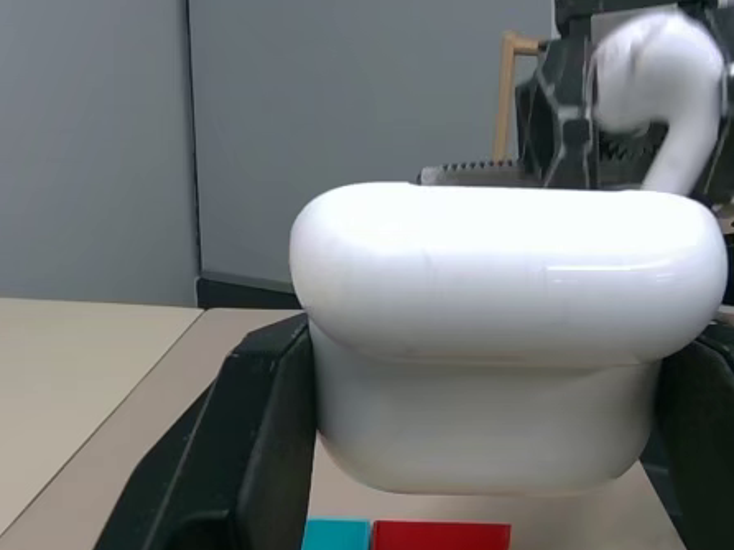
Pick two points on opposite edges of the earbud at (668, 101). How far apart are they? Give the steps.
Real size ≈ 2.5 cm
Edges: (594, 92), (720, 108)
Size in the image = sqrt((720 - 594)^2 + (108 - 92)^2) = 127 px
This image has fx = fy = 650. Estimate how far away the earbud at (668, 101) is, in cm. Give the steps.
Distance = focal length * real size / size in the image = 650 * 2.5 / 127 = 12.8 cm
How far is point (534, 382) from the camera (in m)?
0.086
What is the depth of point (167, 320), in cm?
63.5
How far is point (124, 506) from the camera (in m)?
0.063
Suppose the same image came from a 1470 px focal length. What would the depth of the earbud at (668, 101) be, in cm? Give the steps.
Distance = focal length * real size / size in the image = 1470 * 2.5 / 127 = 28.9 cm
